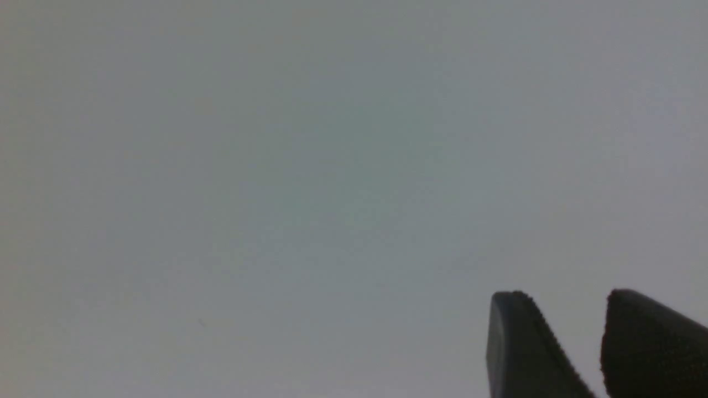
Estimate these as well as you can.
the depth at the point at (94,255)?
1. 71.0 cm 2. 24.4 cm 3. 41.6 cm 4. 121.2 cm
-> 3. 41.6 cm
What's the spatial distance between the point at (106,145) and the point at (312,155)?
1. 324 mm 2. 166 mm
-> 2. 166 mm
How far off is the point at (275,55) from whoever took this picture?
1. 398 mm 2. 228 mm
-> 1. 398 mm
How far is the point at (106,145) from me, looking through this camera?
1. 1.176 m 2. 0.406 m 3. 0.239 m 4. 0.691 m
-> 2. 0.406 m
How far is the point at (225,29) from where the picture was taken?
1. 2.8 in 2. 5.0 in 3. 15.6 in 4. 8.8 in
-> 3. 15.6 in
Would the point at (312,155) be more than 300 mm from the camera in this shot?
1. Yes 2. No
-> 1. Yes
